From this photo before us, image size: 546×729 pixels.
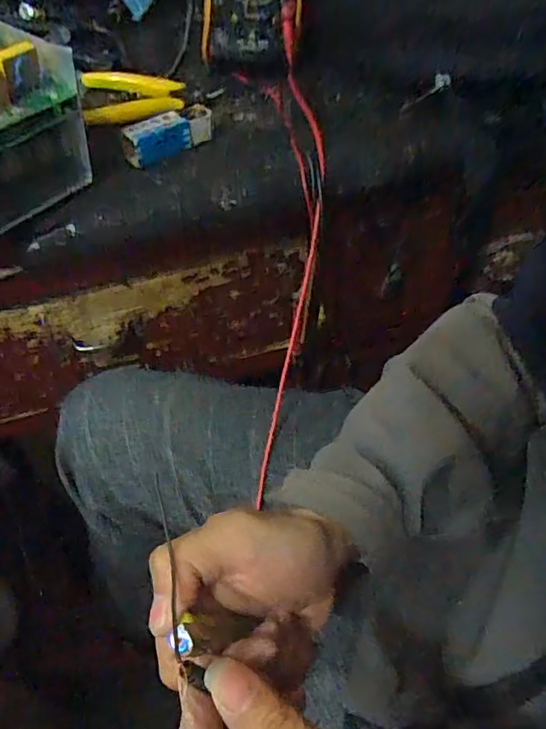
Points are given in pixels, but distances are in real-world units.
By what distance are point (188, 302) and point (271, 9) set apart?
9.46 inches

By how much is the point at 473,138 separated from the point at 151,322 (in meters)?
0.32

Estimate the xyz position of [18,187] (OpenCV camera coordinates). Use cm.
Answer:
(-16.2, -10.3, 33.0)

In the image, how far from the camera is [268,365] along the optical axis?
538 millimetres

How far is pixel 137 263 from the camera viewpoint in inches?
16.39

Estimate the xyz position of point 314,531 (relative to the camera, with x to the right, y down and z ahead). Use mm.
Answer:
(17, 77, 218)

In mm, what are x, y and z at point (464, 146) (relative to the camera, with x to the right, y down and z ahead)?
(155, -172, 514)

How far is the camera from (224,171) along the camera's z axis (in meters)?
0.42

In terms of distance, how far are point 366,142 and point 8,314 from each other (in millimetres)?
330

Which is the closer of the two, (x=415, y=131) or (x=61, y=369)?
(x=61, y=369)

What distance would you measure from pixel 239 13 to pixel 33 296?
28.8 centimetres

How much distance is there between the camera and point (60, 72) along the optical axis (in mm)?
341

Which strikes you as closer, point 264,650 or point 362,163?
point 264,650

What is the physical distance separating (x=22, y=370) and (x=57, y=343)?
40 millimetres

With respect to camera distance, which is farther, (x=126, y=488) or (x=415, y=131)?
(x=415, y=131)

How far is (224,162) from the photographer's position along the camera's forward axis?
42.1 cm

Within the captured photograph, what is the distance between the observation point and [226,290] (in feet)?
1.53

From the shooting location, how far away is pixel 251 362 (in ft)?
1.73

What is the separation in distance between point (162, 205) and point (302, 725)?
35.7 cm

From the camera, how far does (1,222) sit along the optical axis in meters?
0.33

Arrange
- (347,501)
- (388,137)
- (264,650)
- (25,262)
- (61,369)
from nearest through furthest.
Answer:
(264,650), (347,501), (25,262), (61,369), (388,137)

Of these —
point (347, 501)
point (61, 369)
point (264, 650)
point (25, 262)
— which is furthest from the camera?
point (61, 369)

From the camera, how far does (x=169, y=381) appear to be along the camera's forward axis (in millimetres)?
455
